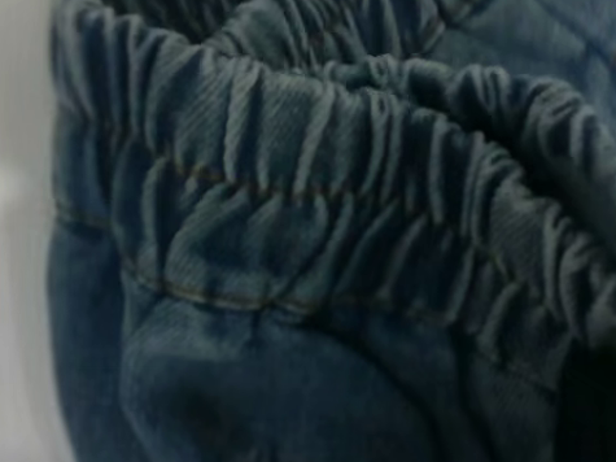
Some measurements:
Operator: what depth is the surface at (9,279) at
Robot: 15.5 centimeters
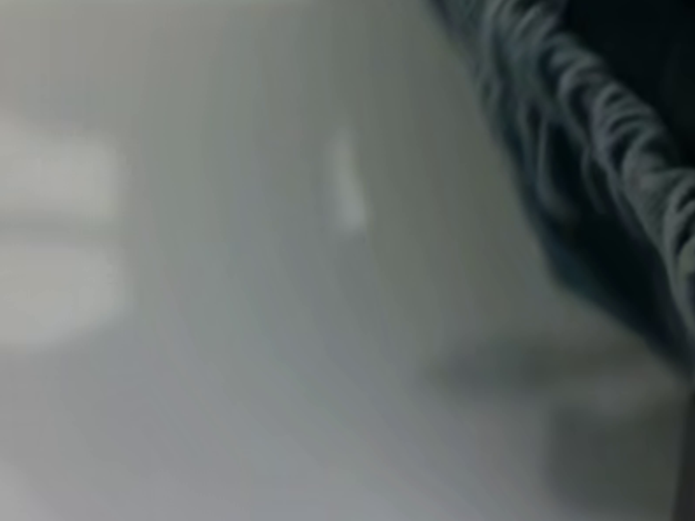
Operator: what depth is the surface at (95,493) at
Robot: 21.9 centimeters
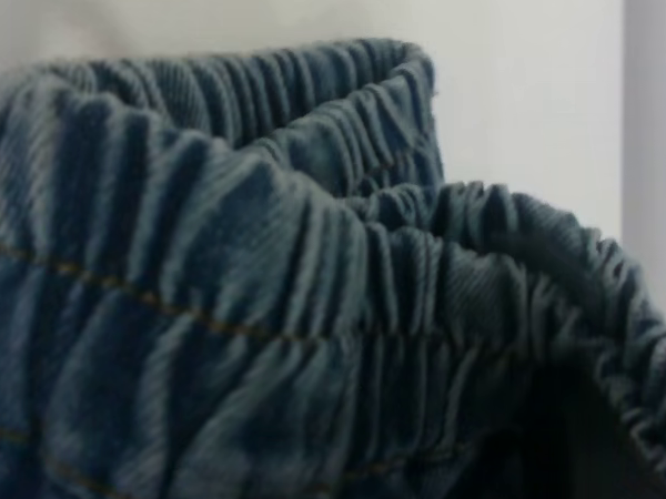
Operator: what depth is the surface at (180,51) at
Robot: 12.6 centimeters
